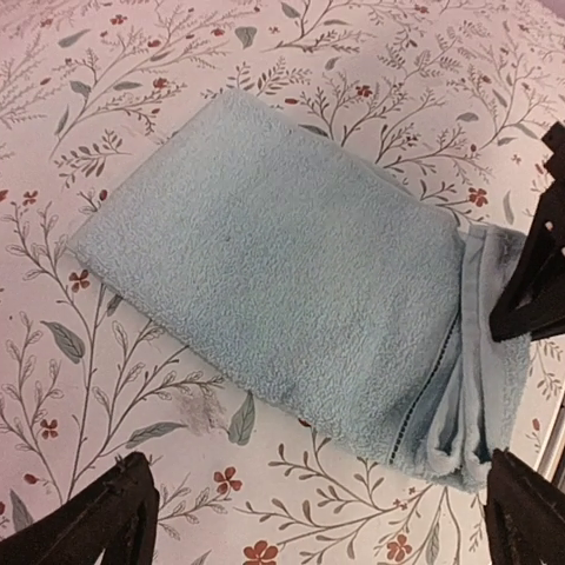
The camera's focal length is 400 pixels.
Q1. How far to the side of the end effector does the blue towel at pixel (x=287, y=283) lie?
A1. left 18 millimetres

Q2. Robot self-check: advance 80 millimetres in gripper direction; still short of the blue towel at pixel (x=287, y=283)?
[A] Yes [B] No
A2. A

